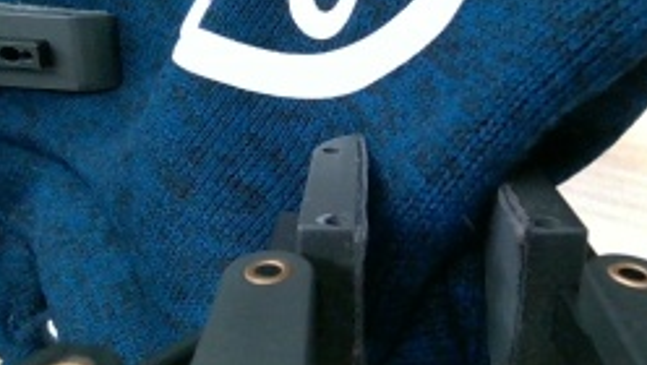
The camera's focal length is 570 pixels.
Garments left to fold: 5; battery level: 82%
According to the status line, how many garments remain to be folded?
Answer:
There are 5 garments left to fold.
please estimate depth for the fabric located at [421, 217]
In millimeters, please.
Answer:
87 millimetres.
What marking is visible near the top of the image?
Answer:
A white curved design
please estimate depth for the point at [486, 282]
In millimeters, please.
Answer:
90 millimetres.
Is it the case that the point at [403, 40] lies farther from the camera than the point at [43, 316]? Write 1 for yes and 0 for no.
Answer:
0
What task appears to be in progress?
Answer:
Handling a piece of fabric
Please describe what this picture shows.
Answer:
Dark gripper fingers are positioned over a blue knitted fabric with a white printed design, with a pale surface partly visible at the right.
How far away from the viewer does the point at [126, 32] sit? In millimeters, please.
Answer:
192 millimetres.
